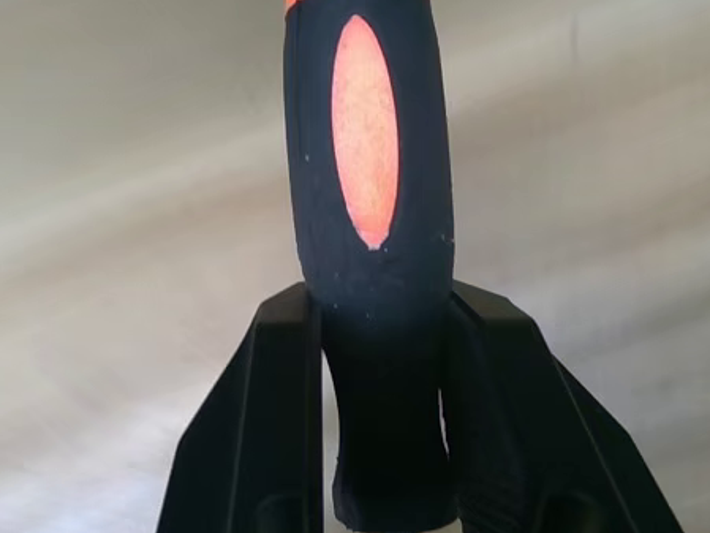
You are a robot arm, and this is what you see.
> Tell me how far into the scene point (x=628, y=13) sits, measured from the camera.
Maybe 16.3 cm.
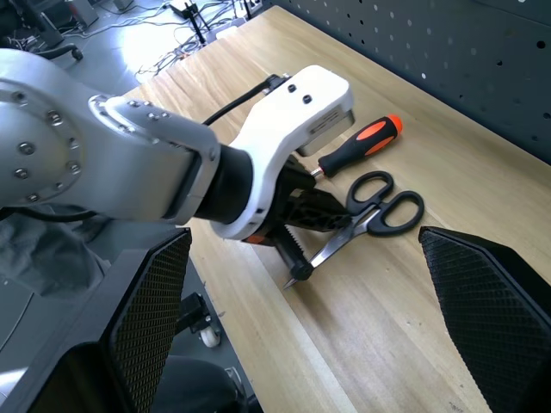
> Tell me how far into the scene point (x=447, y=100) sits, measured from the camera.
Maybe 33.5 cm.
